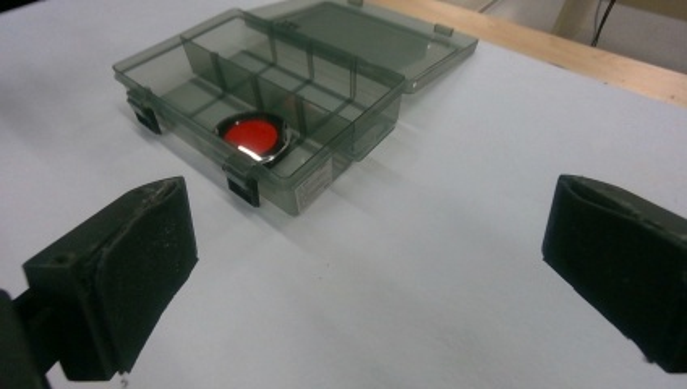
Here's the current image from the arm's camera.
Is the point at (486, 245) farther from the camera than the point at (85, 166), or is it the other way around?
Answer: point at (85, 166)
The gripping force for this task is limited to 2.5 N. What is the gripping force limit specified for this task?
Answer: The gripping force limit is 2.5 N.
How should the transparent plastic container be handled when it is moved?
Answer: Gently, keeping it level.
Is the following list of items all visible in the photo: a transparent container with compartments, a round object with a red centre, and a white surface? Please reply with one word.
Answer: Yes
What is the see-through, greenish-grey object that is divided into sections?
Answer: It is a plastic compartment box with an open lid.
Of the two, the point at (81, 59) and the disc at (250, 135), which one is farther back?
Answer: point at (81, 59)
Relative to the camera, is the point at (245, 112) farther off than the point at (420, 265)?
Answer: Yes.
